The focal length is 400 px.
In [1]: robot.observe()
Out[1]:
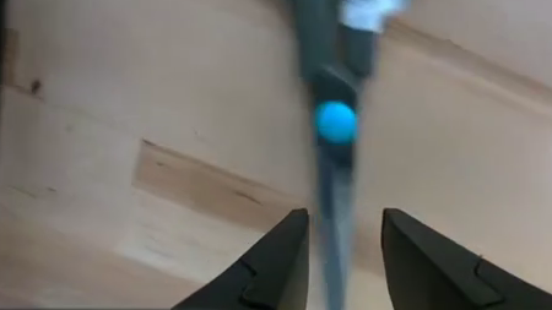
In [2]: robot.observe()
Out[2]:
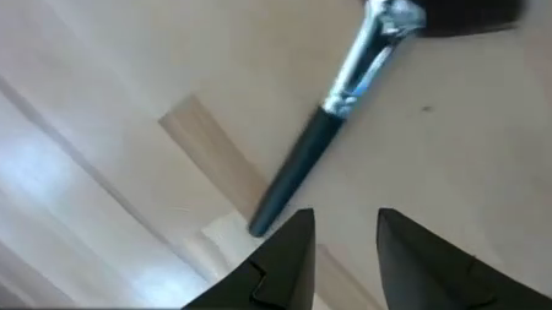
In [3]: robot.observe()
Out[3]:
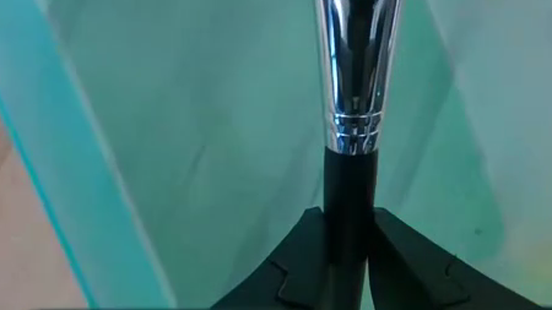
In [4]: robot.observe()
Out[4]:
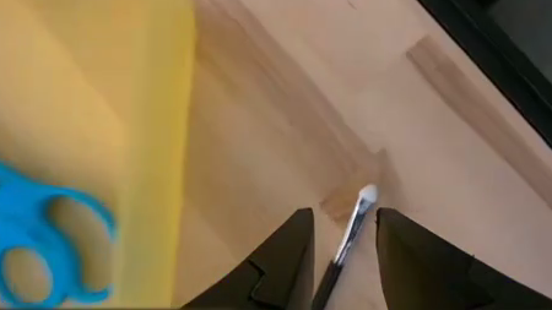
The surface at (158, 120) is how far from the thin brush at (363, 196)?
About 102 mm.

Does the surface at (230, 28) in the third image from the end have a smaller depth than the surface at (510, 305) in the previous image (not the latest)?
Nope.

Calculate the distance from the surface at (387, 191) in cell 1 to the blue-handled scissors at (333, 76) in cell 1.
About 42 mm.

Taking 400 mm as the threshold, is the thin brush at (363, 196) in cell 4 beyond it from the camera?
Nope.

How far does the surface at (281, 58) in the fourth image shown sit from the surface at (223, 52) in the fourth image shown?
About 28 mm.

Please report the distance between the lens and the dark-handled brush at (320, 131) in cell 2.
About 165 mm.

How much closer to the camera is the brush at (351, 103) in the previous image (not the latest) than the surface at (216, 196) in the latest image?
114 mm.

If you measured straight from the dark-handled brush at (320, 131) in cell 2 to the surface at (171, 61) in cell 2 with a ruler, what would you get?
About 68 mm.

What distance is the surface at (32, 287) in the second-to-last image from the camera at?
About 163 mm.

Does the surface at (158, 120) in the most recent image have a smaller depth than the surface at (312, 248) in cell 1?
Nope.

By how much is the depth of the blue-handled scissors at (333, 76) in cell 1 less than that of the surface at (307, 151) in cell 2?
66 mm.

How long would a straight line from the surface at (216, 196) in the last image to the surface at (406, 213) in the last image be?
About 89 mm.

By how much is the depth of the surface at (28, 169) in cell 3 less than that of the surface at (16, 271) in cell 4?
27 mm.

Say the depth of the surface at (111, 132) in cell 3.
About 169 mm.

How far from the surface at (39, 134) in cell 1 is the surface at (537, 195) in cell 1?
About 159 mm.

